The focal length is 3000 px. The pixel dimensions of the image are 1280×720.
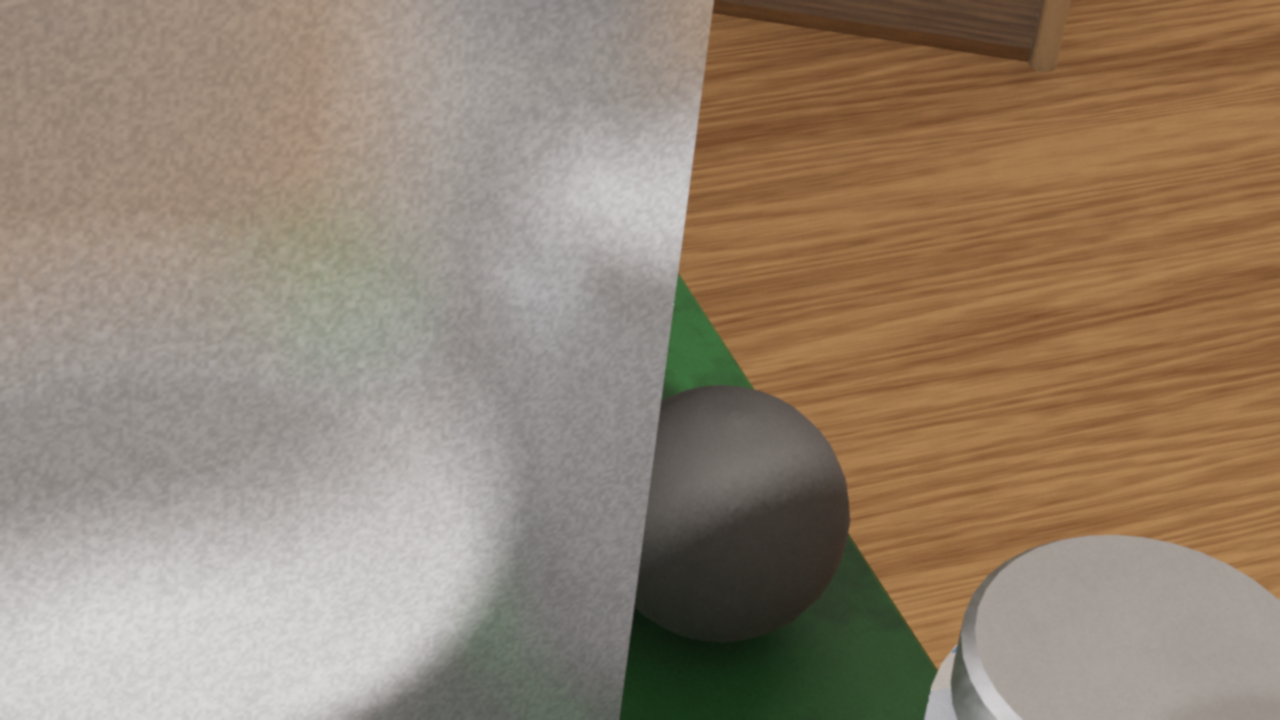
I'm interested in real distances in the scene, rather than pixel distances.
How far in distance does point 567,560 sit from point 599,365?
43 mm

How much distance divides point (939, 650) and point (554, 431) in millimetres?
1217

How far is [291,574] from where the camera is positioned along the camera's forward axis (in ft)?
1.596

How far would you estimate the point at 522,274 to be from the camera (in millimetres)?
473

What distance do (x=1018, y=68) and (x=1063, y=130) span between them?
0.262ft

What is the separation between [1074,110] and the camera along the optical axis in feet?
7.020

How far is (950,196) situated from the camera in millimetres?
2041

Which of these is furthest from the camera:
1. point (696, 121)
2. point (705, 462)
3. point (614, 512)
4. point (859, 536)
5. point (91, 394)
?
point (859, 536)

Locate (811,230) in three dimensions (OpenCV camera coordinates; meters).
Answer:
(0.114, -0.086, 1.995)

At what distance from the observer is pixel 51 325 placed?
42.9 centimetres

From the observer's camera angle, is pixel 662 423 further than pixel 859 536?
No

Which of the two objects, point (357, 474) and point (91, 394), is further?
point (357, 474)

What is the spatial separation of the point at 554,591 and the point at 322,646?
0.045m

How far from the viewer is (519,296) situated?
18.71 inches

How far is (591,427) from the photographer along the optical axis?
1.650 feet

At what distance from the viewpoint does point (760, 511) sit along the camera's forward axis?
2.018 ft

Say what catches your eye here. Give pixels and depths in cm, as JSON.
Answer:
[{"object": "ball", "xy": [738, 515], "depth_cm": 61.4}]

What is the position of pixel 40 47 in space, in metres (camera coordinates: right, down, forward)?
(-0.080, -0.042, 0.400)
